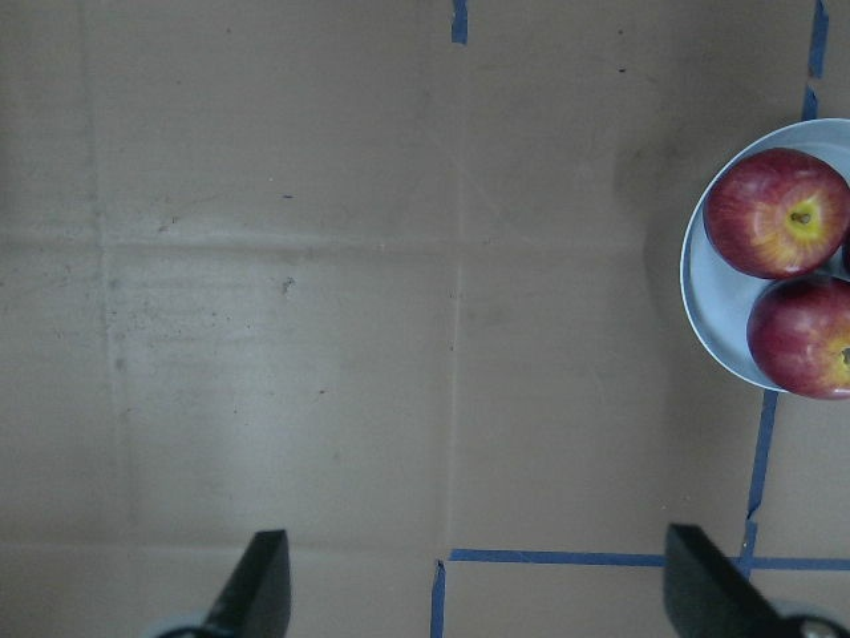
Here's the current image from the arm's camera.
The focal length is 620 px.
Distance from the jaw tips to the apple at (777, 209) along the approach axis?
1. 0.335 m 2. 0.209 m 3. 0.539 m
2
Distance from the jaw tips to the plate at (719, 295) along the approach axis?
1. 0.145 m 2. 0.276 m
2
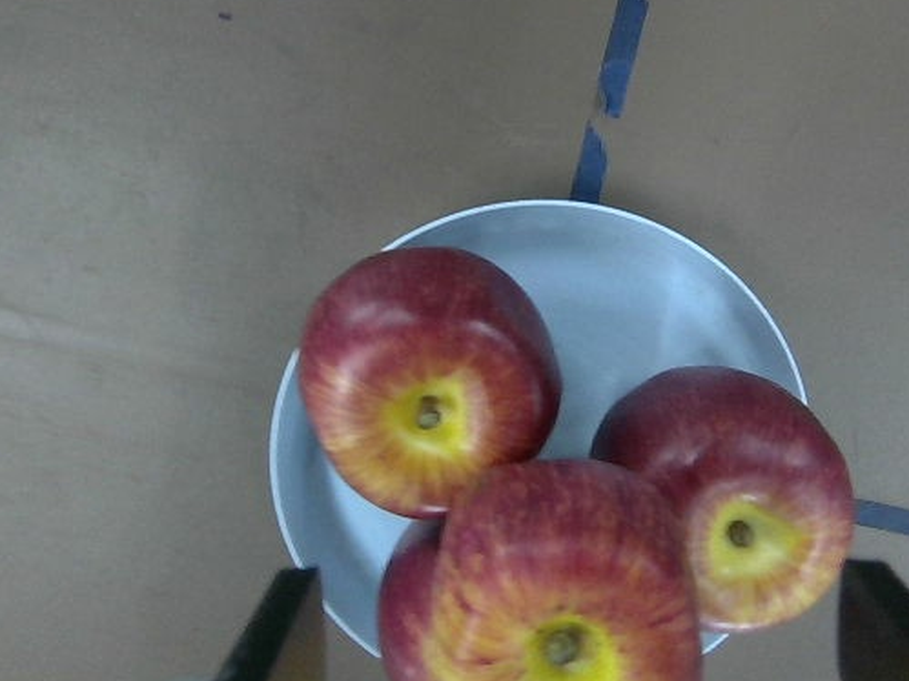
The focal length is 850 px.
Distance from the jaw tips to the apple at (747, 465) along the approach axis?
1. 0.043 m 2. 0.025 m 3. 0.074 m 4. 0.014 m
3
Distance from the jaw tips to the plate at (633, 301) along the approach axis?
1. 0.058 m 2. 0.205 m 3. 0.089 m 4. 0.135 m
4
